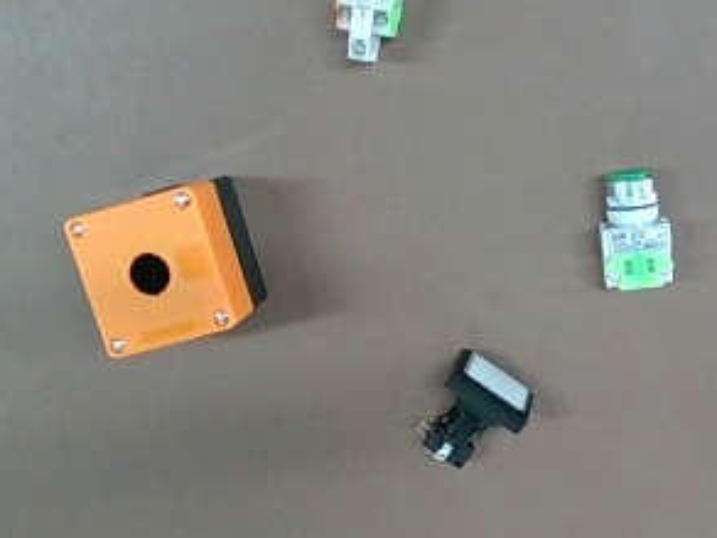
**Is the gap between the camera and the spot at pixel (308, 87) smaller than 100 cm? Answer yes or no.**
yes

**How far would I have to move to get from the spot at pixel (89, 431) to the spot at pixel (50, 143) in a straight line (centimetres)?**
17.3 cm

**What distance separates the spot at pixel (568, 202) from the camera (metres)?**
0.529 m

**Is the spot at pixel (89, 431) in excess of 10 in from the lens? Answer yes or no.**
yes

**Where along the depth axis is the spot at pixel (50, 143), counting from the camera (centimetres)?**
57.6 cm

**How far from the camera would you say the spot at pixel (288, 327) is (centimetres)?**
57.4 cm

